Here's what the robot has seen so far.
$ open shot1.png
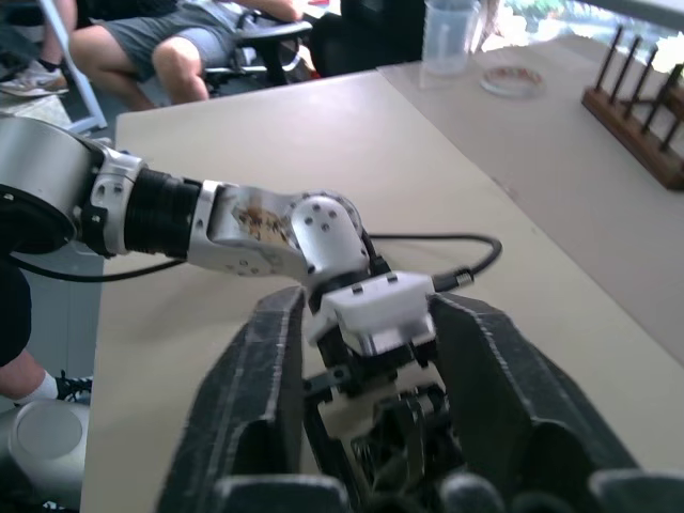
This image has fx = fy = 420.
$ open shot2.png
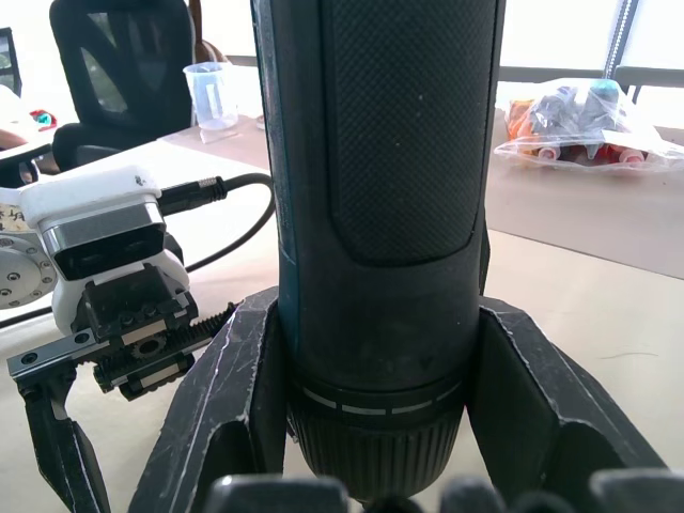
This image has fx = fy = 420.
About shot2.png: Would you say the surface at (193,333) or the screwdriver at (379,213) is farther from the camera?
That would be the surface at (193,333).
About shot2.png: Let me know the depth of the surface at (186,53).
About 102.3 cm from the camera.
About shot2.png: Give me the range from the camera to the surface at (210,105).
71.5 cm.
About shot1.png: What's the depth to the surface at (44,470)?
35.2 cm or so.
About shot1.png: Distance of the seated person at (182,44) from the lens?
About 130.2 cm.
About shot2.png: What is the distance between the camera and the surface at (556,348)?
Roughly 6.8 cm from the viewpoint.
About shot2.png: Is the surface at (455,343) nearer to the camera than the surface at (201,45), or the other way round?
Pretty sure it's the surface at (455,343).
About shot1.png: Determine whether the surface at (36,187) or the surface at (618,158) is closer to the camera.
The surface at (36,187) is the nearer one.
